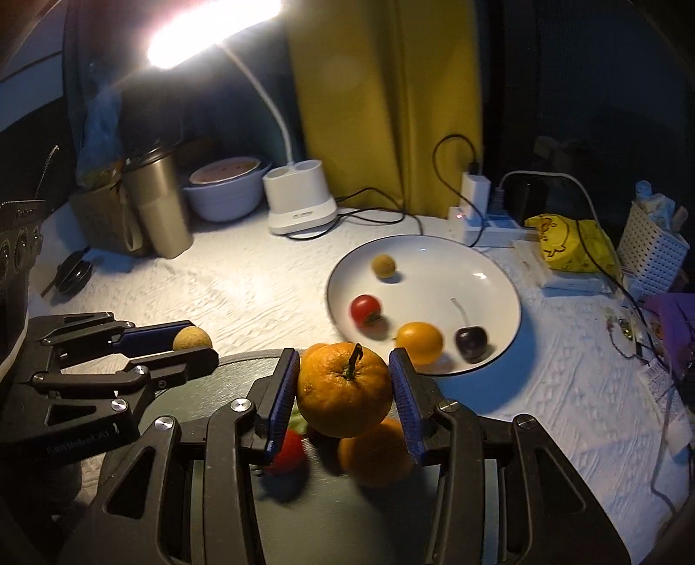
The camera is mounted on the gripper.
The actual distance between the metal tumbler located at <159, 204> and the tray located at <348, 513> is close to 38.1 cm.
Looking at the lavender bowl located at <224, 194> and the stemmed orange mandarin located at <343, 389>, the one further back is the lavender bowl.
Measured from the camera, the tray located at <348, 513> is 11.7 cm away.
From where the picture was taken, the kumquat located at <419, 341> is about 18.1 cm away.
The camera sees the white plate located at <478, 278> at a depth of 25.1 cm.
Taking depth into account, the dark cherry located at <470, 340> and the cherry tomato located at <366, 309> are 8.7 cm apart.
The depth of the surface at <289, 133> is 34.1 cm.
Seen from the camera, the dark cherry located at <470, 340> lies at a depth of 18.5 cm.
